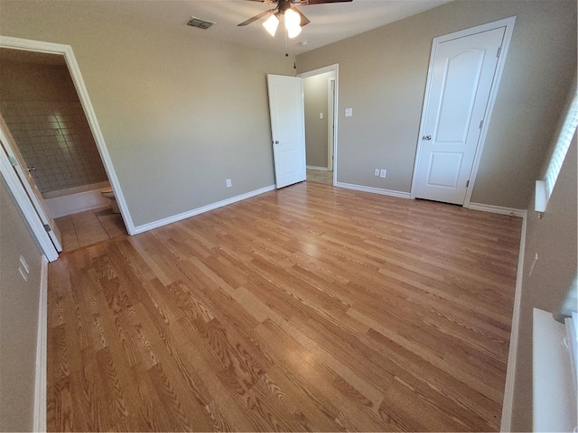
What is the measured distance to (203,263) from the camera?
2.15 metres

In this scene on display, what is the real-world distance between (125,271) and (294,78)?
403 cm

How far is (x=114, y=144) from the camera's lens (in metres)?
2.54

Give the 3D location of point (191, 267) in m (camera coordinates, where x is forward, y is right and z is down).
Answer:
(2.11, -0.95, 0.49)

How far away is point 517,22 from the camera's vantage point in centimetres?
224

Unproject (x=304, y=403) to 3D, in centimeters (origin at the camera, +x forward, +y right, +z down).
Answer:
(104, 8, 89)

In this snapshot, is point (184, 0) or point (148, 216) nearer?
point (184, 0)

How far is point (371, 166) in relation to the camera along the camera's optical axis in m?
3.76

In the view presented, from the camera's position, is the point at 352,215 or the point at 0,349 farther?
the point at 352,215

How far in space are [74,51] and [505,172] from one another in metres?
4.91

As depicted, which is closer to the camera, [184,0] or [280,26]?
[184,0]

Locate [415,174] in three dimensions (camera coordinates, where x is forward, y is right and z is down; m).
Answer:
(3.33, 1.94, -0.64)

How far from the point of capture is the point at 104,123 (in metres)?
2.43

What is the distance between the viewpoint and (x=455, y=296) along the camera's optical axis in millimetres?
1577

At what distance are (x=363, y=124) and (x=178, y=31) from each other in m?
2.89

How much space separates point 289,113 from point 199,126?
1762 mm

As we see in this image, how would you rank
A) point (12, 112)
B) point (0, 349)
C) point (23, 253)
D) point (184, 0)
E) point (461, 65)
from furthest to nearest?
point (12, 112) → point (461, 65) → point (184, 0) → point (23, 253) → point (0, 349)

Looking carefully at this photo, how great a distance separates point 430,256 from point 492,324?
75cm

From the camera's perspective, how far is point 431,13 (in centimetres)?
267

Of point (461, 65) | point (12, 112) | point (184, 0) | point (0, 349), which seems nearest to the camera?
point (0, 349)

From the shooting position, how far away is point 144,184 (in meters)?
2.85

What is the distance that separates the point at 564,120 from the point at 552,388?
8.41ft

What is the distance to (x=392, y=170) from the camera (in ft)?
11.7
